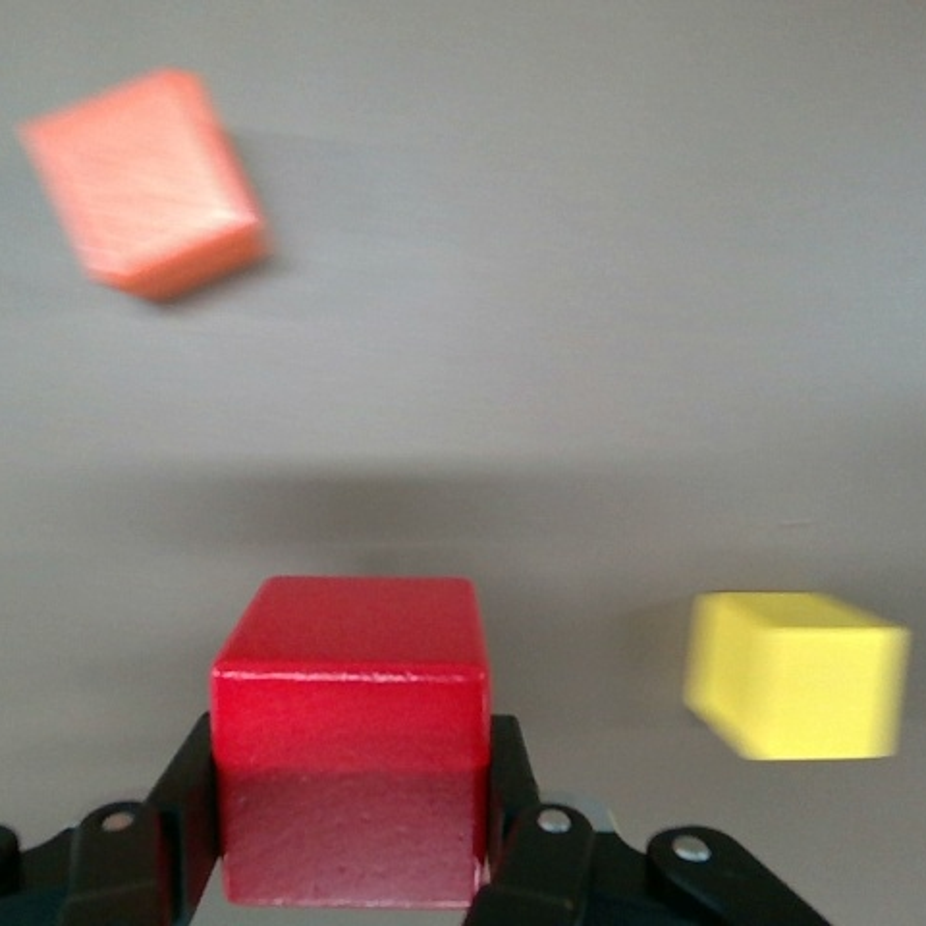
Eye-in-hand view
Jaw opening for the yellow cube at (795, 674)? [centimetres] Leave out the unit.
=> 6.7
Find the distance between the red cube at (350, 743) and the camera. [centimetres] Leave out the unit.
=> 13.5
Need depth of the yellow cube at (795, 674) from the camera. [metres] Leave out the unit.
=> 0.264
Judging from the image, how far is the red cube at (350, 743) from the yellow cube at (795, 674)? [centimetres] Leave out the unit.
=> 19.9
